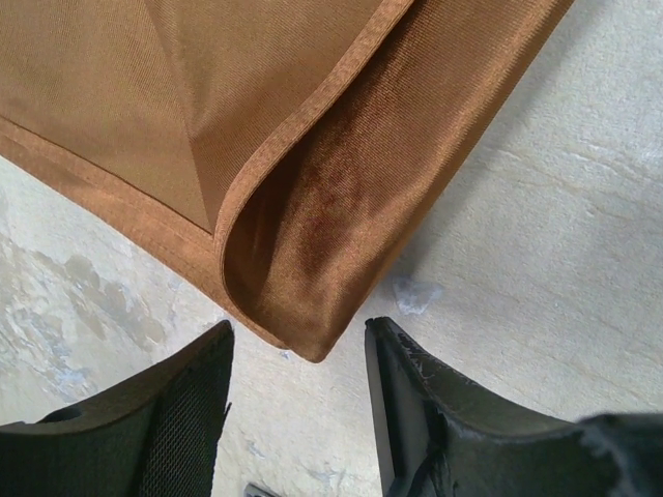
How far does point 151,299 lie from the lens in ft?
0.66

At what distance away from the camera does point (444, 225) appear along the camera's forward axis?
0.14 meters

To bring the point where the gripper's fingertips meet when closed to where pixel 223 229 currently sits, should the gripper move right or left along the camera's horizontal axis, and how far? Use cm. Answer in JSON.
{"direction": "left", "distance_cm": 2.7}

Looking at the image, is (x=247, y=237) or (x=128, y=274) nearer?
(x=247, y=237)

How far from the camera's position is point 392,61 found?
0.373ft

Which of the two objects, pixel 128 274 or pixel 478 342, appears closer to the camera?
pixel 478 342

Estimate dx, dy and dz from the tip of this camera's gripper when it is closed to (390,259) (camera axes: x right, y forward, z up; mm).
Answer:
(26, -16, 23)

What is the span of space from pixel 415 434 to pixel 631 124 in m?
0.10

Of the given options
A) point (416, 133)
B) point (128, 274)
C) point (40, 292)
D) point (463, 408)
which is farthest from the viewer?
point (40, 292)

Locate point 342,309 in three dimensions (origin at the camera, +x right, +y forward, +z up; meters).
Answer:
(0.003, 0.141, -0.019)

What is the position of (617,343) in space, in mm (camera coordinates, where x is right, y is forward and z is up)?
(94, 144, -31)

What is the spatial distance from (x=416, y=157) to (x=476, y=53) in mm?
28

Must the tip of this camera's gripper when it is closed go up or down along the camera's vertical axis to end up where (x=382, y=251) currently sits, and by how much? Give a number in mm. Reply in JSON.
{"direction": "up", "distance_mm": 26}

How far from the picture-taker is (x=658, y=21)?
4.14 inches

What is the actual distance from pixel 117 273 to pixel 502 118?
16.9 cm

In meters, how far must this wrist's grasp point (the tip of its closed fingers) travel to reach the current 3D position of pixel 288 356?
0.05

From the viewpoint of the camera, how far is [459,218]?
0.463ft

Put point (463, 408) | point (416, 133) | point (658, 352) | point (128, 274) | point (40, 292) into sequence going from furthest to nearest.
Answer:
point (40, 292), point (128, 274), point (658, 352), point (416, 133), point (463, 408)

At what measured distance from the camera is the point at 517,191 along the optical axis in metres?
0.13

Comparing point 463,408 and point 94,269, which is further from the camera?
point 94,269

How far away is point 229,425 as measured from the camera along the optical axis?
0.741 feet

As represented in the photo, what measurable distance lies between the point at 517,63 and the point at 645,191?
5.4 cm

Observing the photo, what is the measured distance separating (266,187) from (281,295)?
37 mm

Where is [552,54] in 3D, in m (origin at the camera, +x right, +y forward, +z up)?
(0.057, 0.114, 0.050)

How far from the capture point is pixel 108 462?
2.38 inches

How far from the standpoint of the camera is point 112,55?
5.75 inches

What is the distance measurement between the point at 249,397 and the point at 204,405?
111mm
